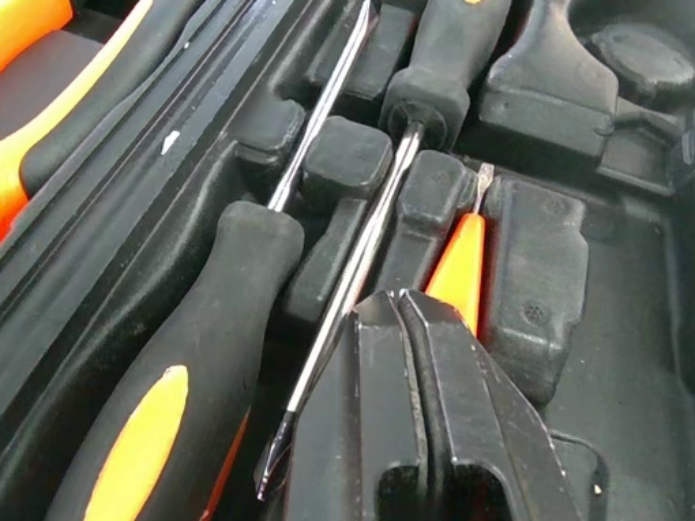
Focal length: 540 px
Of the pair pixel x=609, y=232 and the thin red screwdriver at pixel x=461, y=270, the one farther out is pixel x=609, y=232.
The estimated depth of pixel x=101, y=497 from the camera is 7 cm.
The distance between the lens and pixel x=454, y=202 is 11 cm.
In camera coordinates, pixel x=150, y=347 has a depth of 9 cm.
